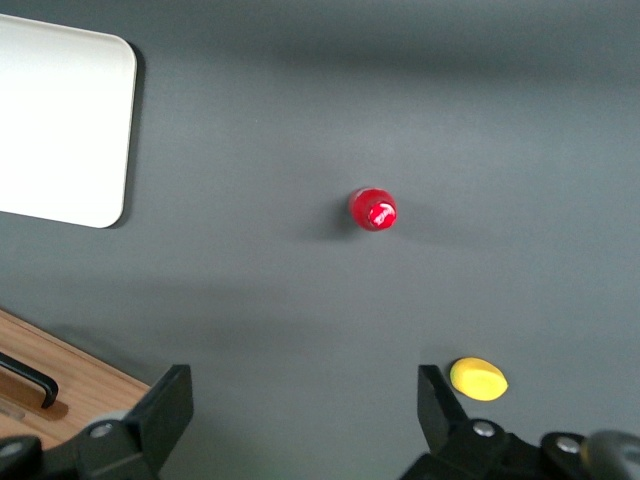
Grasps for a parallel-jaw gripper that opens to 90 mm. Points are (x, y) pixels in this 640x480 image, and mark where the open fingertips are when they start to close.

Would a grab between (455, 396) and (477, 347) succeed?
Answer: Yes

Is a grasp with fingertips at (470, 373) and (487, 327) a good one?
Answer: No

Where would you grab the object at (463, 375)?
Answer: [[467, 398], [476, 349]]

